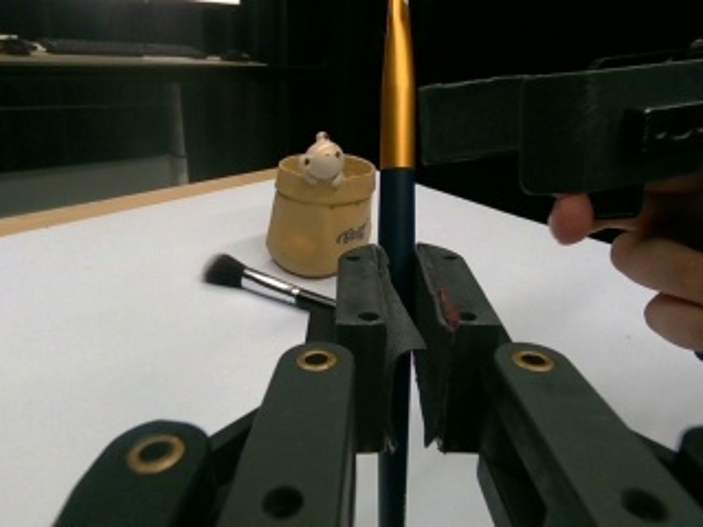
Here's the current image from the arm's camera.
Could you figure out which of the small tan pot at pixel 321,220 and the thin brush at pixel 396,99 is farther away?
That would be the small tan pot.
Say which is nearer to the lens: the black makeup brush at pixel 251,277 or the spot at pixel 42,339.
The spot at pixel 42,339 is closer.
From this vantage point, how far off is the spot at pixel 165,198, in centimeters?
It's about 56.5 cm away.
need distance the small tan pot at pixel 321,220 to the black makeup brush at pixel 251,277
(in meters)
Estimated: 0.064 m.
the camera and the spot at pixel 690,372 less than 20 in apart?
Yes
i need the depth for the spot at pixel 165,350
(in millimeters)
277 mm or so.
